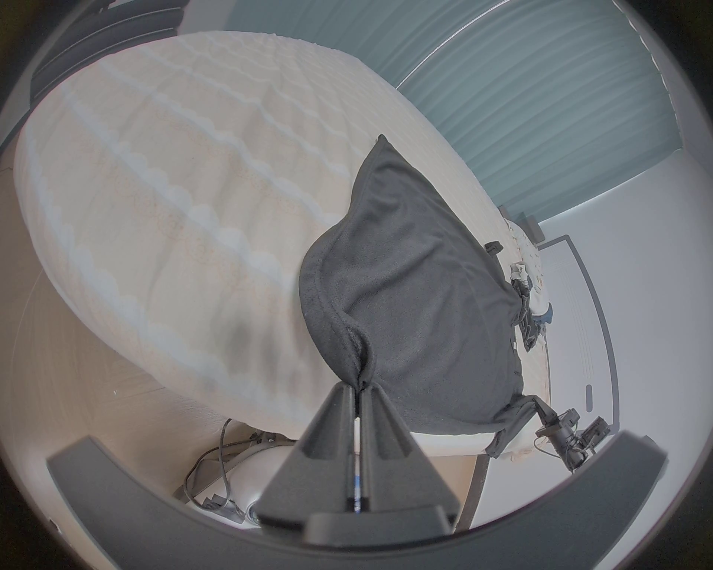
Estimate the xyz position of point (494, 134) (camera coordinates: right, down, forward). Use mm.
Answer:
(1040, -1125, 1007)

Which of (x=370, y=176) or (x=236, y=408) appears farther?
(x=370, y=176)

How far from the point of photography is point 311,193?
0.176 m

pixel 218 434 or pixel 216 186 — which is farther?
pixel 218 434

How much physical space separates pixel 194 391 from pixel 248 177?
0.548 ft

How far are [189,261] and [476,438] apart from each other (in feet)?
1.357

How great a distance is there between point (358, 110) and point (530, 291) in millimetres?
791

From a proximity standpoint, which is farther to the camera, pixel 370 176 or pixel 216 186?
pixel 370 176

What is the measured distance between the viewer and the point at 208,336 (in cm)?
9.4

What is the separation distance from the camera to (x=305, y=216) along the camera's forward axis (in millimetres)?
163

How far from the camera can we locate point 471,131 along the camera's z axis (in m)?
1.060

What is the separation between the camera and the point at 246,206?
131 millimetres

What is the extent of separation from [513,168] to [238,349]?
6.531ft

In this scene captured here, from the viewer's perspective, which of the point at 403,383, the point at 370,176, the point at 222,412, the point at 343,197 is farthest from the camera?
the point at 370,176

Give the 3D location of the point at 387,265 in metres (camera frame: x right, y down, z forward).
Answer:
(0.032, -0.019, 0.189)

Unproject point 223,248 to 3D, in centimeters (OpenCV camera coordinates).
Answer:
(-8.8, -2.5, 11.3)

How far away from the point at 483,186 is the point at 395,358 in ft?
6.185

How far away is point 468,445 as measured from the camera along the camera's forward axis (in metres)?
0.214

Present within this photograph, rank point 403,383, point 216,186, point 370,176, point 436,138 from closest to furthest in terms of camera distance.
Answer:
point 216,186 < point 403,383 < point 370,176 < point 436,138

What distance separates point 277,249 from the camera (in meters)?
0.138

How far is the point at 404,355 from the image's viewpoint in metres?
0.169

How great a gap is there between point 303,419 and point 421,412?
0.383ft

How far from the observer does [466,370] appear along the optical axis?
23.2 centimetres
